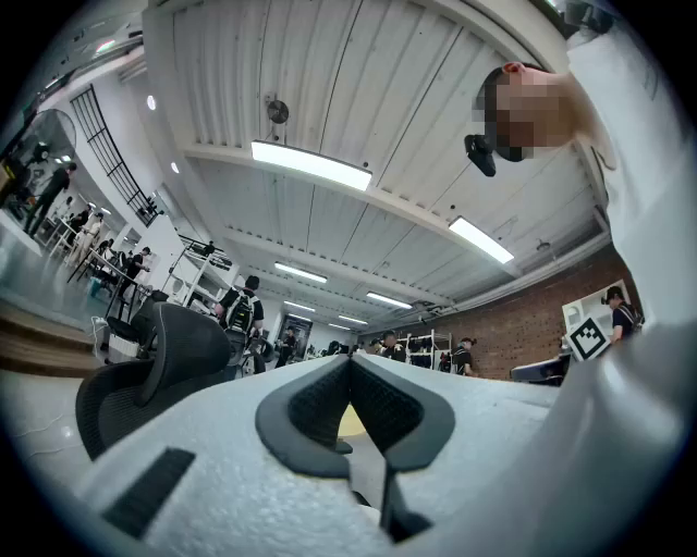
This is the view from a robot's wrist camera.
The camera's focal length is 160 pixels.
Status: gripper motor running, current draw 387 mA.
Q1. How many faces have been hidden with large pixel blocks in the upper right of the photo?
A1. One face is hidden with pixel blocks.

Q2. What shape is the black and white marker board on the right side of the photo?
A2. Square, tilted like a diamond

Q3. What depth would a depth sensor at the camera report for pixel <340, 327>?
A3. approx. 5.5 meters

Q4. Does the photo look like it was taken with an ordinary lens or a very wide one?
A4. It looks like a very wide fisheye lens, with curved lines and dark corners.

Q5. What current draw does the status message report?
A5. The status message reports a current draw of 387 mA.

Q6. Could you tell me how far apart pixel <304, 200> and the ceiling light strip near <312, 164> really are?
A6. approx. 0.9 meters

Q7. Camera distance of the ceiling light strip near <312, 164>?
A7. approx. 1.3 meters

